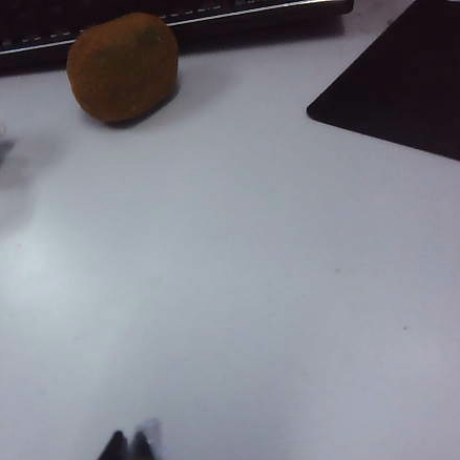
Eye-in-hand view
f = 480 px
fingertips to the kiwi, forward component along the approach axis only? Report lengths in centimeters.
=> 22.9
To get my fingers lined up with the kiwi, which way and how far do I move sideways? Report lengths in centimeters.
=> left 2.4
